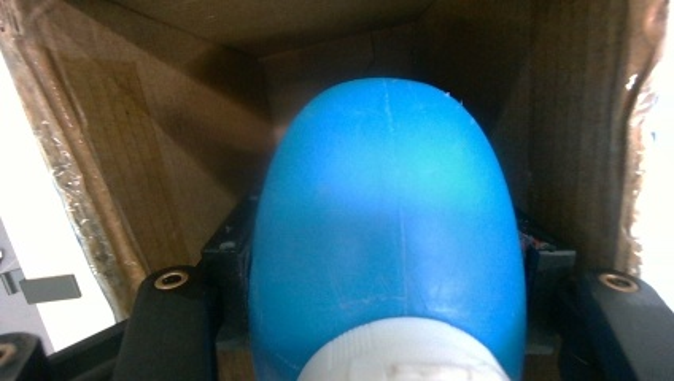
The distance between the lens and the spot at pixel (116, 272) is 7cm.
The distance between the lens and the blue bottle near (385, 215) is 7cm.
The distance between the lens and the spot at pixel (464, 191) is 7cm.
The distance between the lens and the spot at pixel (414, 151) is 7cm.
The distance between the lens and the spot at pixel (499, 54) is 10cm.
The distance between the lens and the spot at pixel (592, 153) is 7cm.
